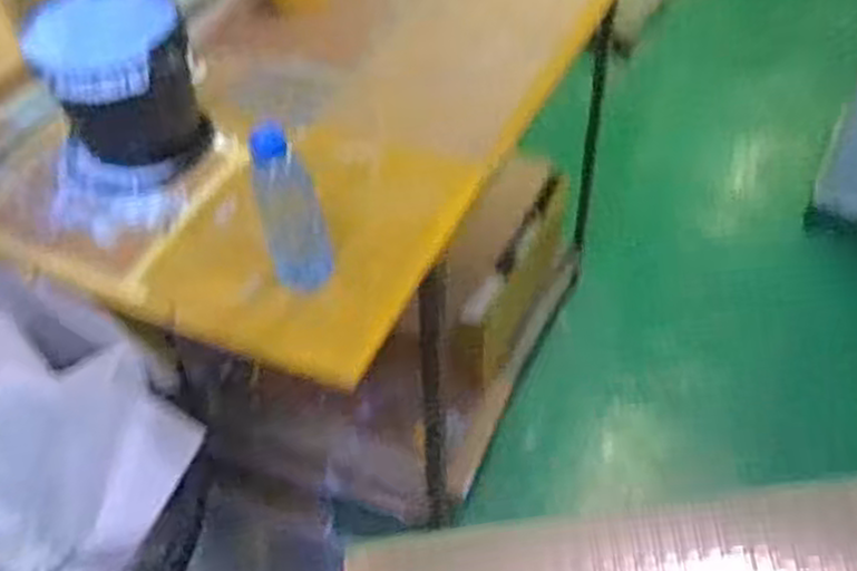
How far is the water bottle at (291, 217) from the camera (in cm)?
97.6
